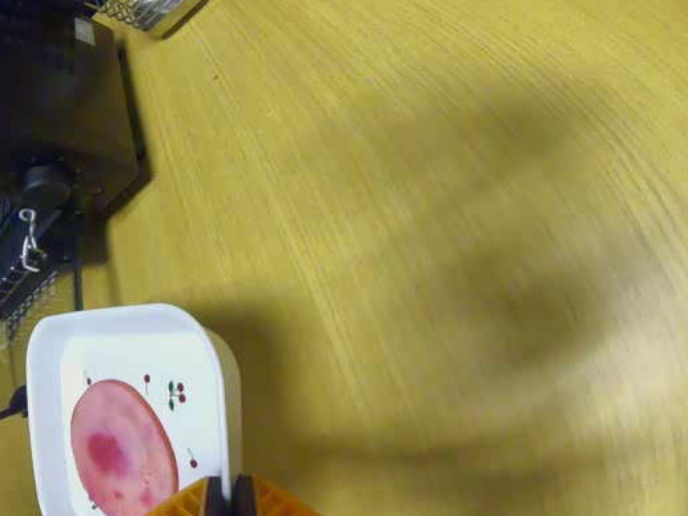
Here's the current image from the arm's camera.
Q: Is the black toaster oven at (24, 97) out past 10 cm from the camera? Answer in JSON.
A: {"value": true}
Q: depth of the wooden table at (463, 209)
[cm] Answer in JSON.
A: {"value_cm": 18.8}
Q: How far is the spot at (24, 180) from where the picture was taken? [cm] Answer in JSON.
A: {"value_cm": 21.8}
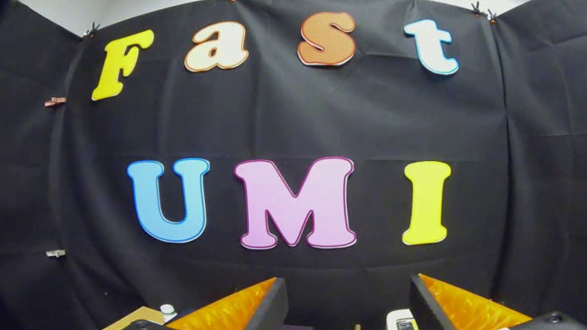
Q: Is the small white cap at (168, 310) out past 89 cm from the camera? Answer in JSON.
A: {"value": false}
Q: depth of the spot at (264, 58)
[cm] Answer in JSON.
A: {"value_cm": 85.0}
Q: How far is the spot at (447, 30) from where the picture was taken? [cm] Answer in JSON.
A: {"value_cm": 79.5}
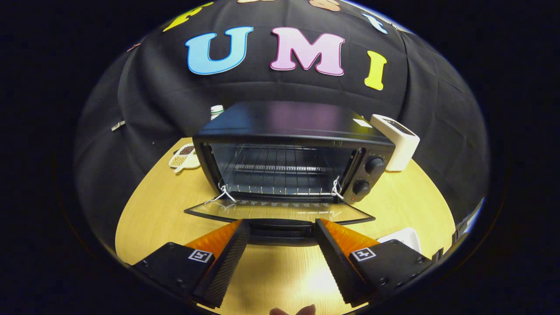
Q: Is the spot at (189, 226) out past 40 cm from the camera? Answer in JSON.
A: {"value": false}
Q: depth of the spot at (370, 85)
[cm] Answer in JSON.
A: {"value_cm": 58.0}
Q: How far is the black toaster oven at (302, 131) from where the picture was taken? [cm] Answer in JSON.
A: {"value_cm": 19.9}
